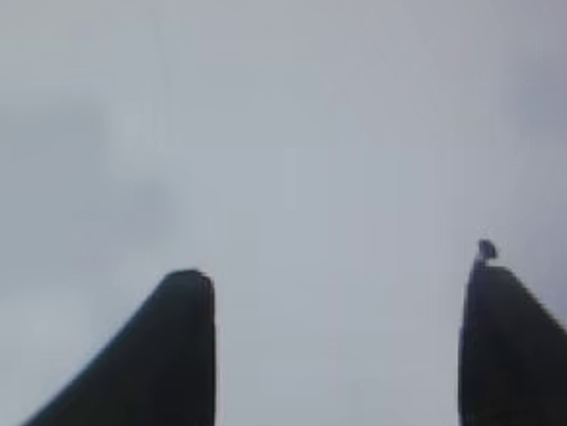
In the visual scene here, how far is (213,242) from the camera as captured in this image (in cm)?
34.7

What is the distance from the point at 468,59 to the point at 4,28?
0.564 feet

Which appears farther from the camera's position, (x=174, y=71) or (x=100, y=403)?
(x=174, y=71)

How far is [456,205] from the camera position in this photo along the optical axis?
350 mm

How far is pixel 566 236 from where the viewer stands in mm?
351

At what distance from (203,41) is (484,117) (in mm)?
108

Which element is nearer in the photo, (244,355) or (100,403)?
(100,403)

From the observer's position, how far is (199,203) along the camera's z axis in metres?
0.348

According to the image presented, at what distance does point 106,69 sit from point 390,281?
12.9 cm

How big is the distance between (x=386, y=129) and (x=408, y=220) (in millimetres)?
34

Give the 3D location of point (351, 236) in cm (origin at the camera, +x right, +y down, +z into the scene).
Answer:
(2.5, 0.8, 34.8)

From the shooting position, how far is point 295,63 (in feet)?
1.155

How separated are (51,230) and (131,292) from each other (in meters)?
0.036

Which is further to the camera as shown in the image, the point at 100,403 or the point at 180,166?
the point at 180,166

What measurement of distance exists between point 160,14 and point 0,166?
7.9 centimetres

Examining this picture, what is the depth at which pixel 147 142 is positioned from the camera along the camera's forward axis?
0.349 m

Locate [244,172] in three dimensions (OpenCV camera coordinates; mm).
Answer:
(-14, -15, 349)

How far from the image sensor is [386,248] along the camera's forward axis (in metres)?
0.349

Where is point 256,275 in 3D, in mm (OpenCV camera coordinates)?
(-10, 22, 347)

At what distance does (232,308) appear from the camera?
34.6 centimetres

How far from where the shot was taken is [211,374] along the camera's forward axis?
0.120m
